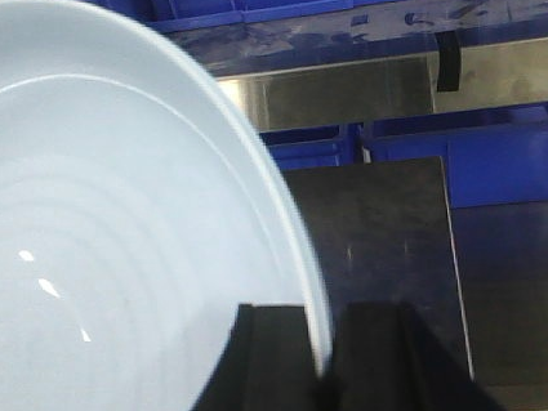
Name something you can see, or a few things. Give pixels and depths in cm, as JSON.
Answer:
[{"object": "plate", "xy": [66, 276], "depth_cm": 16.5}]

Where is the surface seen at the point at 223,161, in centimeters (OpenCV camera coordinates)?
(-1.1, -1.0, 14.4)

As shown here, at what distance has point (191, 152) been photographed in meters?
0.149

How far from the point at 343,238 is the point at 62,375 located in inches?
14.55

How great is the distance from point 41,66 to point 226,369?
0.099 meters

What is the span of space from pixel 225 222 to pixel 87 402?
0.185 ft

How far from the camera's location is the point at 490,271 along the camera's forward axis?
1044mm

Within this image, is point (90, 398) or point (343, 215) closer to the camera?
point (90, 398)

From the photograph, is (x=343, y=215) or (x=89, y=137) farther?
(x=343, y=215)

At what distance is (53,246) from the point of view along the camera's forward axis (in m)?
0.166

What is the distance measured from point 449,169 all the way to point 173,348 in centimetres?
102.3

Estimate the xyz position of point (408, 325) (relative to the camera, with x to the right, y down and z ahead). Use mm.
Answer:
(22, 20, 106)

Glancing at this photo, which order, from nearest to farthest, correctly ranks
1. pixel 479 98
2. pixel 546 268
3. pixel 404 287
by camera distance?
pixel 404 287 < pixel 479 98 < pixel 546 268

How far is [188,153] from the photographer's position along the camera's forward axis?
149mm

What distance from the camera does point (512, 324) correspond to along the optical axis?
944mm

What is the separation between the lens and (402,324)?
10.7cm

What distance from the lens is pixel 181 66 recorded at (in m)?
0.134

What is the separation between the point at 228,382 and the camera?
0.314 feet
